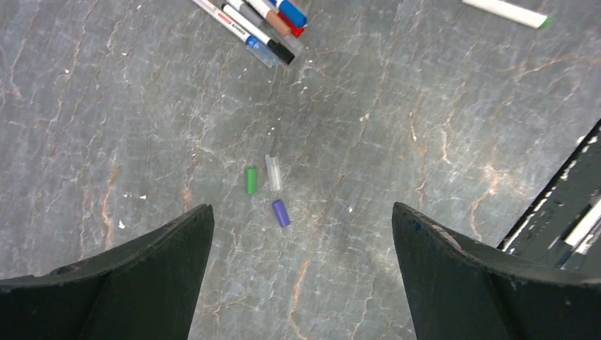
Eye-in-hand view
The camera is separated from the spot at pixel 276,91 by 14.2 inches.
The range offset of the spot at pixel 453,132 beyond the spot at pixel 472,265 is 10.6 inches.
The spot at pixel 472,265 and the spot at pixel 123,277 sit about 3.4 inches from each other.
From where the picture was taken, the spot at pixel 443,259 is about 3.6 inches away.
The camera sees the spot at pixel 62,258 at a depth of 15.6 inches.
